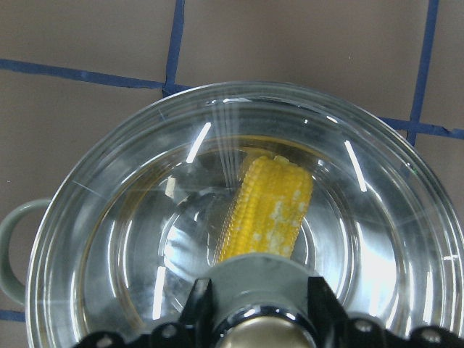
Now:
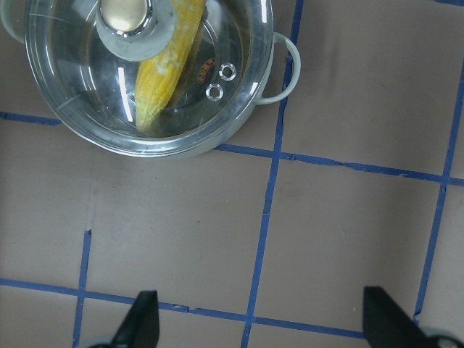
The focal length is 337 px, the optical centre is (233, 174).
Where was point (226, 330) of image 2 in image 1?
out of view
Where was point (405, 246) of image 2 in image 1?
out of view
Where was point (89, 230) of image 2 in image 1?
out of view
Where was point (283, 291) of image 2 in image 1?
out of view
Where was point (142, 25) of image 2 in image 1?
out of view
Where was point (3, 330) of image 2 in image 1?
out of view
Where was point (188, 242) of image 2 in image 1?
out of view
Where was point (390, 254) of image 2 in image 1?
out of view
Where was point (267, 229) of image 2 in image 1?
out of view
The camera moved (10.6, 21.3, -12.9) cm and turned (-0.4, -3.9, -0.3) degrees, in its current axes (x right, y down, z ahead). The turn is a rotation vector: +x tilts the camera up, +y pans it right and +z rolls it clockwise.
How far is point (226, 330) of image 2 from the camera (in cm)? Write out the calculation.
In image 1: out of view, so can't triangulate
Depth by eye ≈ 48.6 cm
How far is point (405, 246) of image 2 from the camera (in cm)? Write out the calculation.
In image 1: out of view, so can't triangulate
Depth by eye ≈ 47.2 cm
